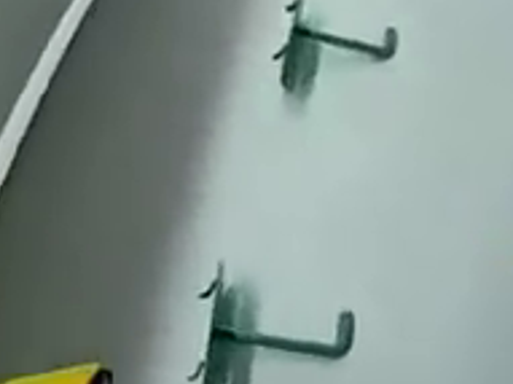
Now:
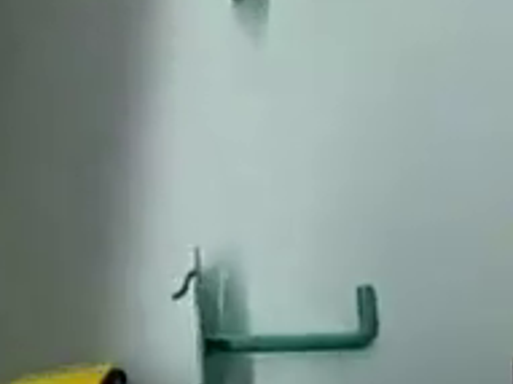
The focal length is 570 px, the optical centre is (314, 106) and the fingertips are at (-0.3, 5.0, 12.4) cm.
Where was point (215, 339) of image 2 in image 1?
[225, 330]
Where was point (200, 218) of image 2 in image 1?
[232, 246]
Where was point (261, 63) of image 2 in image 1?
[299, 139]
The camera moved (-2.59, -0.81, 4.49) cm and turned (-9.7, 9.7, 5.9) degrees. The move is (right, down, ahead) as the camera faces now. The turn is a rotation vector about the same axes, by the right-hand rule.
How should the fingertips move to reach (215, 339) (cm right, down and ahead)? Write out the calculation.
In image 1: (225, 330)
Lens distortion: significant, but it mostly cancels in the depth
Corrected for the turn = (225, 330) rotated by (9.7, -9.7, -5.9) degrees = (149, 243)
Disparity in y = 243 - 339 = -96 px
Pixels from centre = 243 - 106 = 137 px
Depth = (focal length * move down - pixels from centre * move ahead) / disparity = (570 * (-0.81) - 137 * 4.49) / (-96) = (-461.7 - 615.13) / (-96) = -1076.83 / (-96) = 11.2 cm
Right of the camera: about -2.1 cm
Down from the camera: about 4.9 cm
Offset = (right, down, depth) - fingertips = (-2.1, 4.9, 11.2) - (-0.3, 5.0, 12.4) = (-1.8, -0.1, -1.2) cm
Between the fingers? yes
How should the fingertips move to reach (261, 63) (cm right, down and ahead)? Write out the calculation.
In image 1: (299, 139)
Lens distortion: small
Corrected for the turn = (299, 139) rotated by (9.7, -9.7, -5.9) degrees = (199, 48)
Disparity in x = 199 - 261 = -62 px
Pixels from centre = 199 - 314 = -115 px
Depth = (focal length * move right - pixels from centre * move ahead) / disparity = (570 * (-2.59) - (-115) * 4.49) / (-62) = (-1476.3 - (-516.35)) / (-62) = -959.95 / (-62) = 15.5 cm
Right of the camera = (x - centre x) * depth / focal length = (261 - 314) * 15.5 / 570 = -1.4 cm
Down from the camera = (y - centre y) * depth / focal length = (63 - 106) * 15.5 / 570 = -1.2 cm
Offset = (right, down, depth) - fingertips = (-1.4, -1.2, 15.5) - (-0.3, 5.0, 12.4) = (-1.1, -6.2, 3.1) cm
Between the fingers? no
